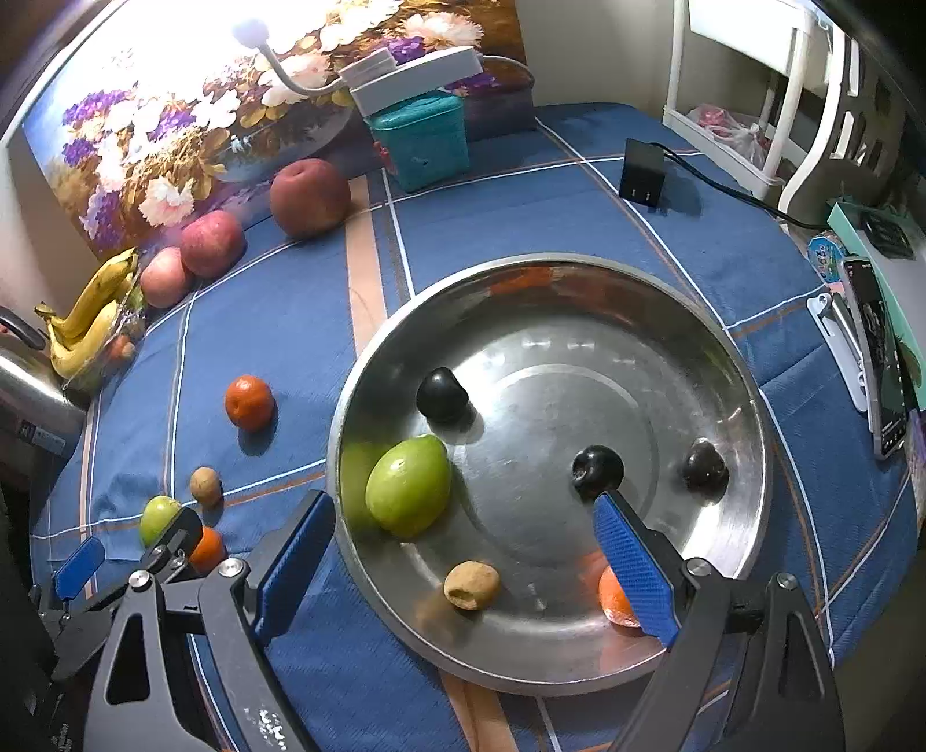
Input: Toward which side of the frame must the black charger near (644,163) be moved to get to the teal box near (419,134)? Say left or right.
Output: Left
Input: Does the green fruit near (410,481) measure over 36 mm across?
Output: Yes
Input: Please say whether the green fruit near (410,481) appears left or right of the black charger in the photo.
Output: Left
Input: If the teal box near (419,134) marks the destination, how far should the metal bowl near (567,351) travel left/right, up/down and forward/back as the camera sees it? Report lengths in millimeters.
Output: Left 101 mm, up 201 mm, forward 37 mm
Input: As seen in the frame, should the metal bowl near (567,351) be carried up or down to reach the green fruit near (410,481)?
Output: Down
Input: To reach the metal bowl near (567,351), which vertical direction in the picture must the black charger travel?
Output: Down
